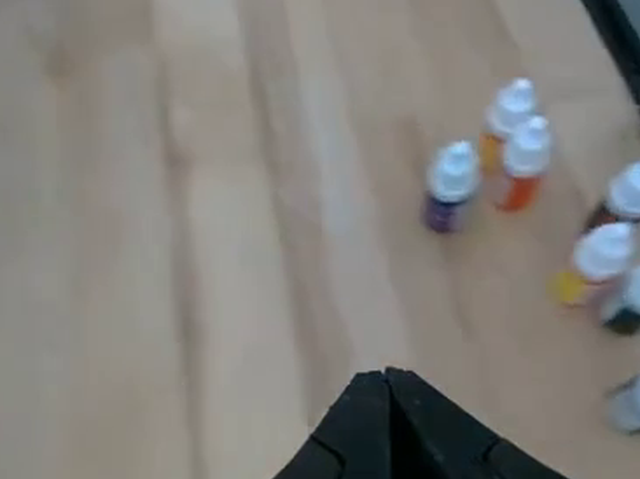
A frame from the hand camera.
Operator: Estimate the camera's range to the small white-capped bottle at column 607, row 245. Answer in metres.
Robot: about 0.201 metres
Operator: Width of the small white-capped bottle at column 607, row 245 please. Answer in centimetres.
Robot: about 1.8 centimetres
